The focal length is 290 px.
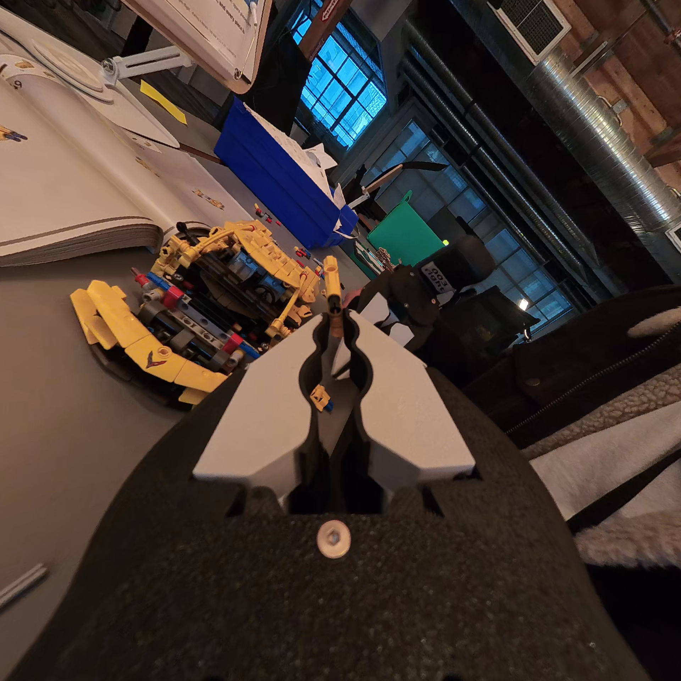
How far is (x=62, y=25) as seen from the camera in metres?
2.196

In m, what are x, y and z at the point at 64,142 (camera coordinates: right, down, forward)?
(-0.201, -0.145, 0.208)

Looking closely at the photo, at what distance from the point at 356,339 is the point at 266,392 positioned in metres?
0.041

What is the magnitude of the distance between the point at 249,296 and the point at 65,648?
207 mm

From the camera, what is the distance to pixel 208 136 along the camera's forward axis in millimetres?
610

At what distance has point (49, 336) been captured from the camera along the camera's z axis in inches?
5.83

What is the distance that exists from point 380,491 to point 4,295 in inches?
9.97

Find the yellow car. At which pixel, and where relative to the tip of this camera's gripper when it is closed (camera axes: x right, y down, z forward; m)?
[221, 291], offset (-0.087, -0.022, 0.056)

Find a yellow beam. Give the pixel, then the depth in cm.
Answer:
(332,294), 13.4 cm

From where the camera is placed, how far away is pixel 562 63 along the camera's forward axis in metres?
2.582

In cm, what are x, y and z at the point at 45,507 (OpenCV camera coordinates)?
(-11.3, 6.4, 10.9)

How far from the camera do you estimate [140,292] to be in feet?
0.682

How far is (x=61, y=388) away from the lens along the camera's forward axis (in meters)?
0.137

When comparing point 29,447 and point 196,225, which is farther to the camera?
point 196,225

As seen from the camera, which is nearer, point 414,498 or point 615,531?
point 414,498

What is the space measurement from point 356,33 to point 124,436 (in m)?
6.690

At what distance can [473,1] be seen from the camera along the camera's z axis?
103.40 inches

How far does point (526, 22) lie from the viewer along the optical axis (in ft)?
8.131

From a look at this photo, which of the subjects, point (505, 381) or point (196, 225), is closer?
point (196, 225)
